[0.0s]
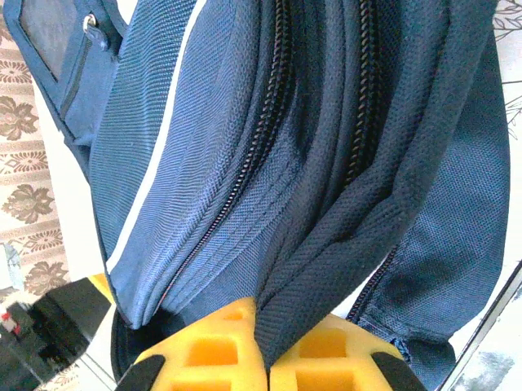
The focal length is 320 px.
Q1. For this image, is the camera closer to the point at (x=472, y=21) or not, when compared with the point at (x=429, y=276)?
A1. yes

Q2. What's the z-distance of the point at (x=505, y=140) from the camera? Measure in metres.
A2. The point at (x=505, y=140) has a depth from the camera of 0.111 m.

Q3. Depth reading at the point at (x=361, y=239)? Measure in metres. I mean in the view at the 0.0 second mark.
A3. The point at (x=361, y=239) is at a depth of 0.068 m.

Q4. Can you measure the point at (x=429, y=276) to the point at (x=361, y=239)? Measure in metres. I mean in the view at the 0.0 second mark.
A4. The direct distance between the point at (x=429, y=276) and the point at (x=361, y=239) works out to 0.069 m.

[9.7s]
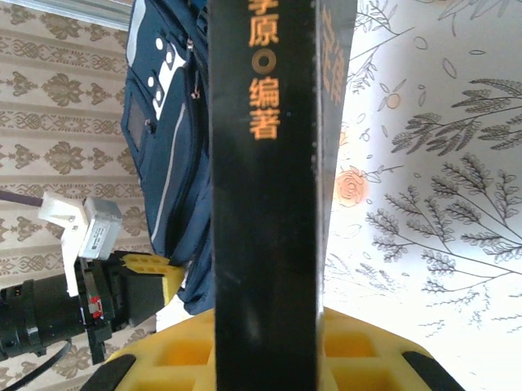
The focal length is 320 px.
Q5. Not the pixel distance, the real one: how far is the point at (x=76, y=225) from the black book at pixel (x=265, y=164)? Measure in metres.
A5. The direct distance between the point at (x=76, y=225) and the black book at pixel (x=265, y=164) works out to 0.253 m.

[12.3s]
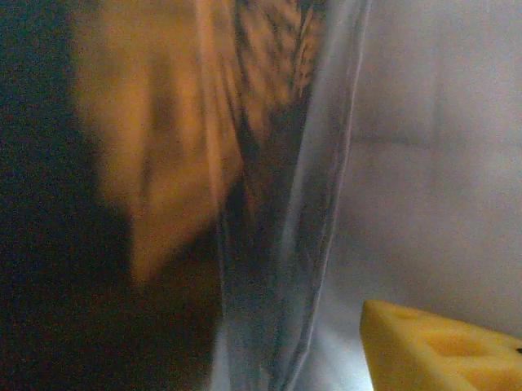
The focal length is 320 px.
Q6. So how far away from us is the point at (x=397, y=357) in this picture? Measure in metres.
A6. The camera is separated from the point at (x=397, y=357) by 0.071 m.

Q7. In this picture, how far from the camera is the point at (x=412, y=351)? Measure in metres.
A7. The z-distance from the camera to the point at (x=412, y=351) is 0.064 m.

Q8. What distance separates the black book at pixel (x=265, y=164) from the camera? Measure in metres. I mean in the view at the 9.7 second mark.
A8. From the lens, the black book at pixel (x=265, y=164) is about 0.052 m away.

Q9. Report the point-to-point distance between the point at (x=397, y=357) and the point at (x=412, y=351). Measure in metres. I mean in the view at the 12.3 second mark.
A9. The point at (x=397, y=357) and the point at (x=412, y=351) are 0.008 m apart.

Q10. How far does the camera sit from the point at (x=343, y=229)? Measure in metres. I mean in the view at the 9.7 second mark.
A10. Seen from the camera, the point at (x=343, y=229) lies at a depth of 0.232 m.

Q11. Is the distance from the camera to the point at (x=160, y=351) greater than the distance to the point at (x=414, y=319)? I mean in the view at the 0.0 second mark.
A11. no

